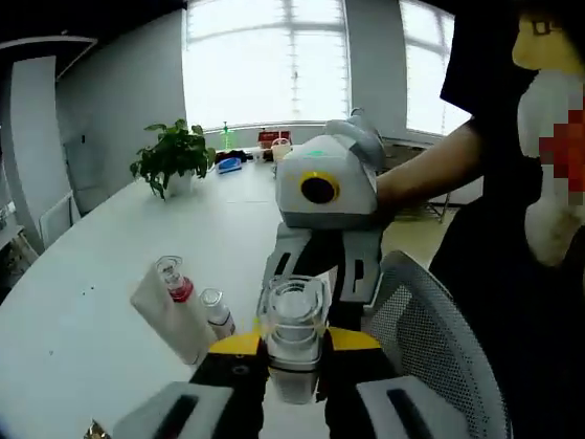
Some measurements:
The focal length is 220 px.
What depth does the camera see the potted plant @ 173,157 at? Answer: About 777 millimeters.
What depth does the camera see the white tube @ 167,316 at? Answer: About 207 millimeters.
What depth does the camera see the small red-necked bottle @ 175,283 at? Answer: About 241 millimeters.
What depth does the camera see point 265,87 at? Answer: About 2056 millimeters.
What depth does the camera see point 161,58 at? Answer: About 1698 millimeters.
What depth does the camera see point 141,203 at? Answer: About 864 millimeters.
